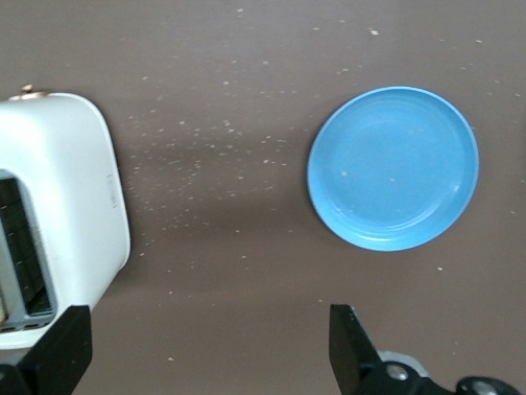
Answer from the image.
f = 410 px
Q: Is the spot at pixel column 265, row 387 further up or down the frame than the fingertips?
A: down
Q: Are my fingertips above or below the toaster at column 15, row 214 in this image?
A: below
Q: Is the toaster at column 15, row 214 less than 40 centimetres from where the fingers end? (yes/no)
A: yes
